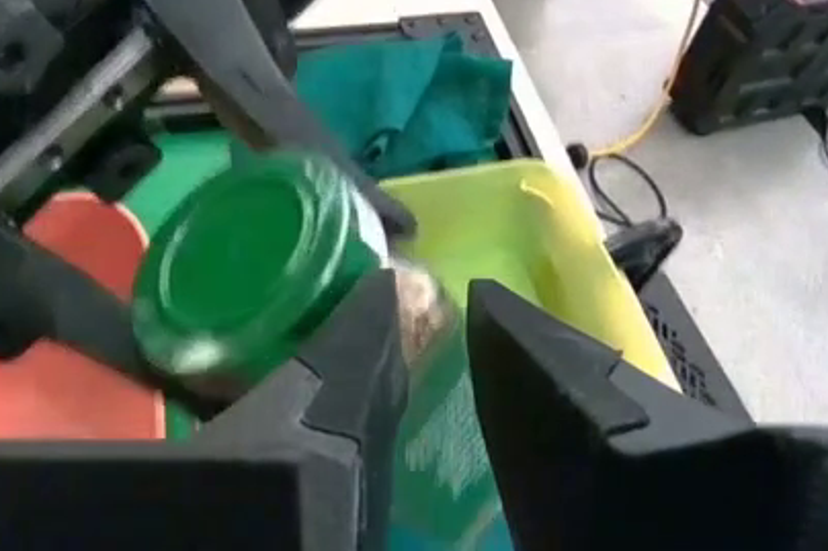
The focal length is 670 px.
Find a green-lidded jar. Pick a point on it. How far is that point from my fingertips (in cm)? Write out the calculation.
Where the fingertips would meet: pixel (438, 302), depth: about 10.9 cm
Green-lidded jar: pixel (269, 242), depth: about 11.0 cm
Forward = object depth - fingertip depth = 11.0 - 10.9 = 0.1 cm
Right of the fingertips: about -2.8 cm
Down from the fingertips: about -1.0 cm
Distance = sqrt(forward^2 + right^2 + down^2) = sqrt(0.1^2 + (-2.8)^2 + (-1.0)^2) = 3.0 cm
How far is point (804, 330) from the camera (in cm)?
136.4
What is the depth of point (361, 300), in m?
0.094
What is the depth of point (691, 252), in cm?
147.4
